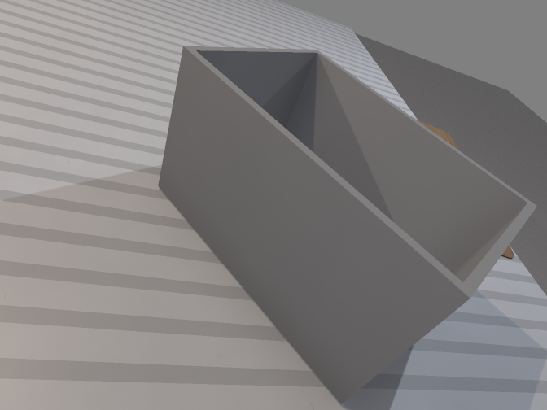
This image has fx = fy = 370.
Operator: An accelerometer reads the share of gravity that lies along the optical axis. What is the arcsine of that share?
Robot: 39°
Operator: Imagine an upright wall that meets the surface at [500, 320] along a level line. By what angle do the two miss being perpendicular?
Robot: 0°
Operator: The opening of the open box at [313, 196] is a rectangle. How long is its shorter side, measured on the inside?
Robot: 13.9 centimetres
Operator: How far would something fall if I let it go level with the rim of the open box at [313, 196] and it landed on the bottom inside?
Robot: 12.3 centimetres
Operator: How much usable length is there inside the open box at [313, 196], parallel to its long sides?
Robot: 21.9 centimetres
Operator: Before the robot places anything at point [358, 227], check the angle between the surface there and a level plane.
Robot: 90°
